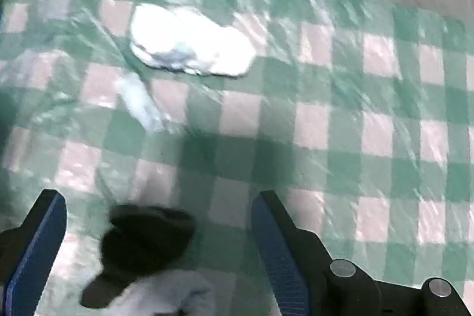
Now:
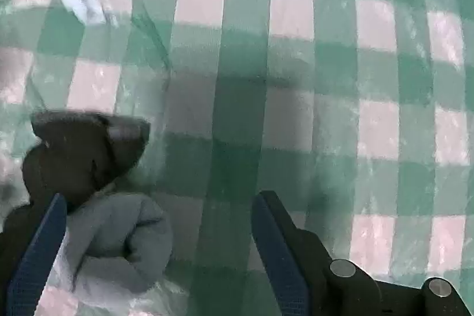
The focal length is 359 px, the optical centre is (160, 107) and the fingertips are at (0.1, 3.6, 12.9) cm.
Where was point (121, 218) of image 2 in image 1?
[179, 289]
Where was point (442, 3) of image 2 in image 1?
[434, 112]
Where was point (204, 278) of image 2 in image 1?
out of view
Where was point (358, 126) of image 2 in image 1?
[357, 217]
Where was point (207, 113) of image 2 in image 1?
[241, 207]
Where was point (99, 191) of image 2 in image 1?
[161, 267]
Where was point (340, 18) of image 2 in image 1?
[349, 131]
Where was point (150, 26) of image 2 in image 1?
[199, 135]
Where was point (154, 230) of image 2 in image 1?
[203, 298]
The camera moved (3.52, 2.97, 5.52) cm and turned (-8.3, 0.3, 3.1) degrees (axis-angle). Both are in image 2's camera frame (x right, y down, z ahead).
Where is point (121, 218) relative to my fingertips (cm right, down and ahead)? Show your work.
Match in image 1: (179, 289)
Lens distortion: too large to triangulate
Depth ≈ 16.2 cm
Right of the camera ≈ -1.8 cm
Down from the camera ≈ 5.2 cm
From the fingertips = (right, down, depth) - fingertips = (-1.8, 5.2, 16.2) - (0.1, 3.6, 12.9) = (-1.9, 1.6, 3.3) cm
Is that point where the fingertips would close? no
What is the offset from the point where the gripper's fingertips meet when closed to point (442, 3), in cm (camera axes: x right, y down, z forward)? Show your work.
Match in image 1: (434, 112)
Lens distortion: too large to triangulate
Depth ≈ 18.8 cm
Right of the camera ≈ 20.2 cm
Down from the camera ≈ -7.4 cm
From the fingertips = (right, down, depth) - fingertips = (20.2, -7.4, 18.8) - (0.1, 3.6, 12.9) = (20.1, -11.0, 5.9) cm
Is that point where the fingertips would close? no
